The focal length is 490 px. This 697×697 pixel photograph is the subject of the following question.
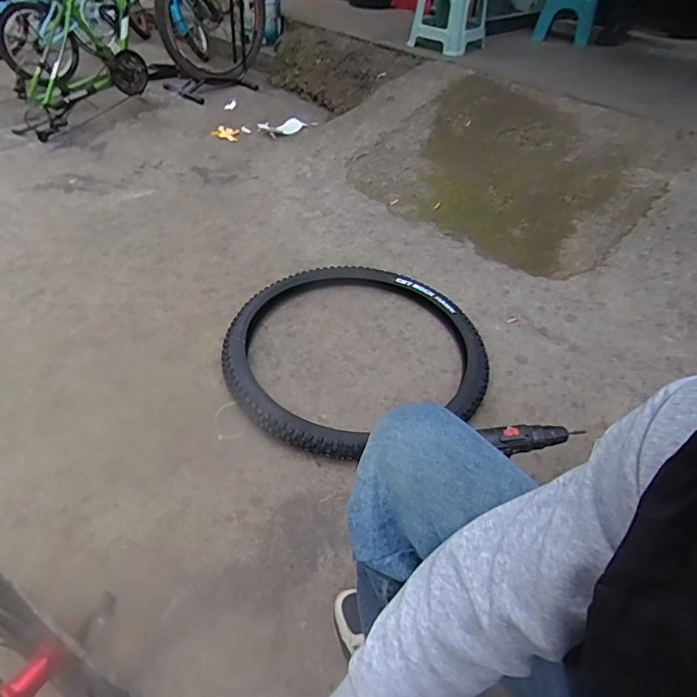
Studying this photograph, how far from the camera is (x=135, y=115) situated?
2395 millimetres

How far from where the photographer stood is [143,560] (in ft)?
2.913

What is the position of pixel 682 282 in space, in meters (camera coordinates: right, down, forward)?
(1.018, -0.201, 1.486)

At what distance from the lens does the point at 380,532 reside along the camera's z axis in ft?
1.715

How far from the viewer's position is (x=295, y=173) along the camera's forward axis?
2.092m

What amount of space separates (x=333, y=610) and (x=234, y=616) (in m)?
0.171

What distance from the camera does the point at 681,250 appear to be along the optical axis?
1.552 meters

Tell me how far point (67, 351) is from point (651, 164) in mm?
2053

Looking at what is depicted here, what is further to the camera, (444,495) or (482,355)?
(482,355)

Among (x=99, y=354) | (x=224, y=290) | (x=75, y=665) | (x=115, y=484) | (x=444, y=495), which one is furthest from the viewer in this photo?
(x=224, y=290)

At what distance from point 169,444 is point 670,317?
1419 mm

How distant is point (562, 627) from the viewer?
0.339 metres

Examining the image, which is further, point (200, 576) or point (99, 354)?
point (99, 354)

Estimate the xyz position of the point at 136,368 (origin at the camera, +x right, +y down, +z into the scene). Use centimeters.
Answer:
(-55.2, 5.3, 127.2)

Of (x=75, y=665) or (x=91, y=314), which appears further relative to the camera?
(x=91, y=314)

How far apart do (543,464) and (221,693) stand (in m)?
0.761

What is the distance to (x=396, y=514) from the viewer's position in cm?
52.4

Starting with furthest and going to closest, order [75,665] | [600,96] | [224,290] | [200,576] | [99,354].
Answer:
[600,96] > [224,290] > [99,354] > [200,576] > [75,665]

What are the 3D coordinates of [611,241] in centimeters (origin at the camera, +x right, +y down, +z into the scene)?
(89.0, -36.3, 164.9)

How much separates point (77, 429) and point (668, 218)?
75.25 inches

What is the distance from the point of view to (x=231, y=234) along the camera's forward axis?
173.8 centimetres

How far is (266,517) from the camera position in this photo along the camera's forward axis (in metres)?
0.970

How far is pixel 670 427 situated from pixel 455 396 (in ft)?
3.062
